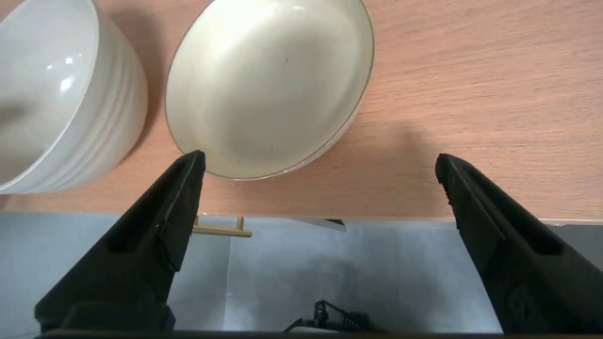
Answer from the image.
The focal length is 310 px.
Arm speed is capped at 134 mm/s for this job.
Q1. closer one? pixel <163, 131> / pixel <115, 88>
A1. Pixel <115, 88>

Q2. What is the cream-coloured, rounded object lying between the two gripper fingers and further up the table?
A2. It is a shallow dish, like a plate or low bowl.

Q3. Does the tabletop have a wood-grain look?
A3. Yes, the tabletop has a wood-grain look.

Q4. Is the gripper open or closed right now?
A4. The gripper is open, with a wide gap between its two black fingers.

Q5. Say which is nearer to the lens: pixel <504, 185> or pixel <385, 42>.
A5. Pixel <504, 185>

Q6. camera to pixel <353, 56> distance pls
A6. About 0.188 metres

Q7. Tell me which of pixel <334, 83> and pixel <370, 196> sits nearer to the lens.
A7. Pixel <370, 196>

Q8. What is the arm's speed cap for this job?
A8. The arm's speed is capped at 134 mm/s.

